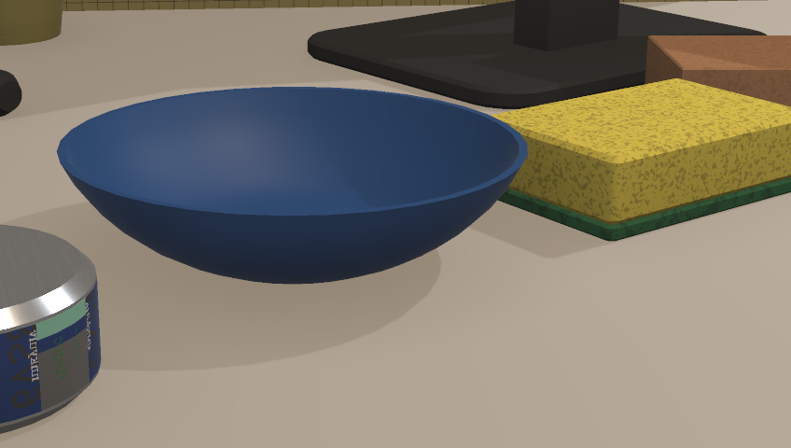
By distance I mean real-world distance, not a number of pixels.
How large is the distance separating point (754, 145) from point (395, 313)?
18.2 centimetres

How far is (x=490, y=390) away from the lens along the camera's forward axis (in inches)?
17.58

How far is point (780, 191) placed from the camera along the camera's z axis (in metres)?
0.623

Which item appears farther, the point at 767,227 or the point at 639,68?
the point at 639,68

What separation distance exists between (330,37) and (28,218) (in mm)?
301

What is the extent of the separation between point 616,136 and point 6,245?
23.9 cm

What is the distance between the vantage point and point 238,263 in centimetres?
49.4

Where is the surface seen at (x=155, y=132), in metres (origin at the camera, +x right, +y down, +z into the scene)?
(-0.091, -0.035, 0.594)

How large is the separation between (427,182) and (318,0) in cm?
69.6

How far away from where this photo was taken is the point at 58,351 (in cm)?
41.9

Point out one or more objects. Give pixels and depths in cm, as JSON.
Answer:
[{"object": "monitor", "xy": [508, 56], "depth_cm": 81.3}]

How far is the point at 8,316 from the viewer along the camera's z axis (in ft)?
1.334

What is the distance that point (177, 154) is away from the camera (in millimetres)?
596

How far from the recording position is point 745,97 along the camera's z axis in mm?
646

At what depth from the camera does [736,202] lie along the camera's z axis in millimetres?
607

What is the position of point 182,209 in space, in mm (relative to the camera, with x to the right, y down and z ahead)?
(-65, -4, 476)

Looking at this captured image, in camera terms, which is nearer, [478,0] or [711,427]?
[711,427]
